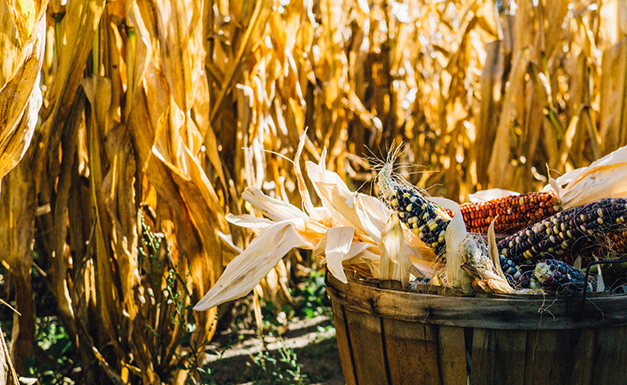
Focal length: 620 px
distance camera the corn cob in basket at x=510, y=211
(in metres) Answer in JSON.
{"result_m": 0.749}
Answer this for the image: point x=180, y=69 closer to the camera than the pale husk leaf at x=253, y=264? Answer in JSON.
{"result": false}
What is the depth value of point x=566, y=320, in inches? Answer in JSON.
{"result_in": 22.2}
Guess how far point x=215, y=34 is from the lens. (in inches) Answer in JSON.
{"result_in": 40.0}
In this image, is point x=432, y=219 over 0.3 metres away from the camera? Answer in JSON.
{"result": true}
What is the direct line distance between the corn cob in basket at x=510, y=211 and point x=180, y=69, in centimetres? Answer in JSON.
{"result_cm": 45.9}
